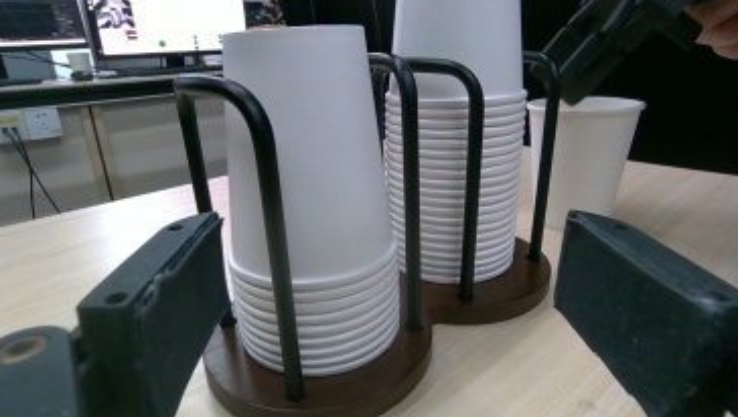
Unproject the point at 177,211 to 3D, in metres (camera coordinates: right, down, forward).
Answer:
(-0.182, 0.003, 0.409)

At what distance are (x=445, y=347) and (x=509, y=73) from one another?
5.36 inches

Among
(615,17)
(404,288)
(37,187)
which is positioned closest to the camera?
(404,288)

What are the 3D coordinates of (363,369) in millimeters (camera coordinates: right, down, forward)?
(-2, 67, 181)

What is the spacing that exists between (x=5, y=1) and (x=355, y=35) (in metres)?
1.858

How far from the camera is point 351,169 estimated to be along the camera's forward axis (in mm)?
162

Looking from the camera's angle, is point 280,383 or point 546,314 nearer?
point 280,383

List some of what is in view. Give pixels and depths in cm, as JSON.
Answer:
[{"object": "monitors", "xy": [82, 5], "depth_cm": 152.7}, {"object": "cups", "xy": [309, 169], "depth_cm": 15.5}]

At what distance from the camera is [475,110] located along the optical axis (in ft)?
0.631

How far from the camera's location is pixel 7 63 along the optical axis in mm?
1514

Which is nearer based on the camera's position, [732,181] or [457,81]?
[457,81]

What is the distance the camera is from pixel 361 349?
0.593ft

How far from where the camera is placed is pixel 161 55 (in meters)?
1.713

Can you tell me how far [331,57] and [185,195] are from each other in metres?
0.360

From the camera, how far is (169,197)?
1.474 feet

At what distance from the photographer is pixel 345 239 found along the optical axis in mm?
166

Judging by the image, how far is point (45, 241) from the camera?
0.348m

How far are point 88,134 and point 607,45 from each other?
4.988ft
